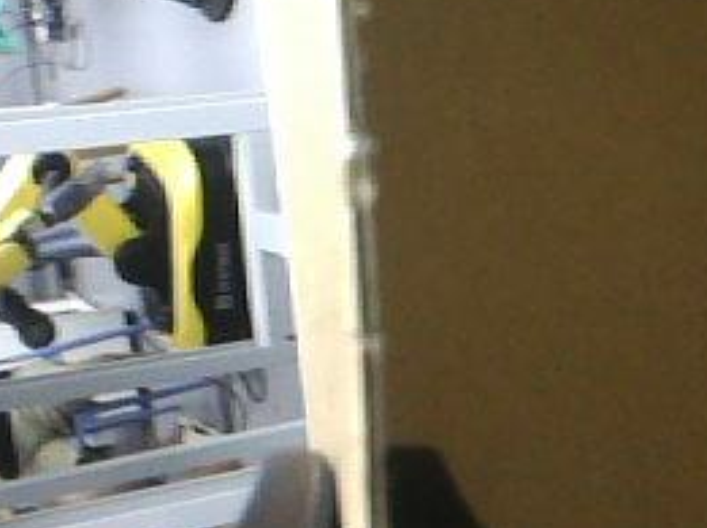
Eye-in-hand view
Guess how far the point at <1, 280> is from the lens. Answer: approximately 125.6 inches
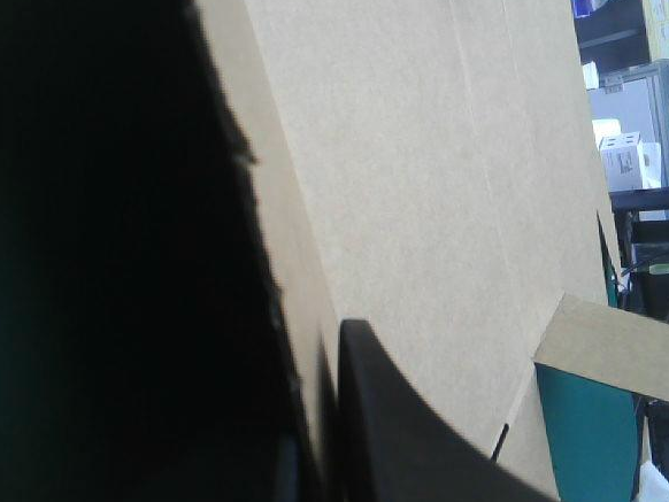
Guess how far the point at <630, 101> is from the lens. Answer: approximately 112.2 inches
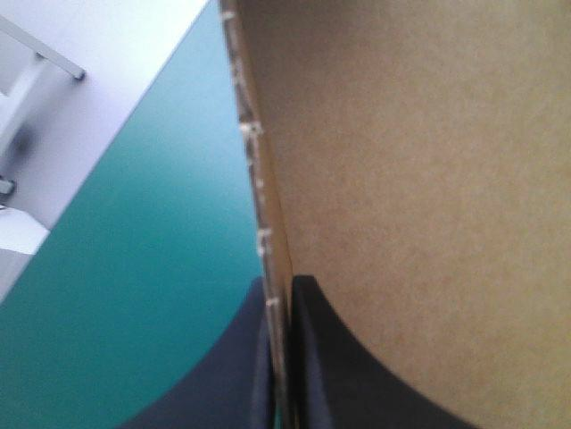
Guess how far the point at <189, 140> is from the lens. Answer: approximately 17.2 inches
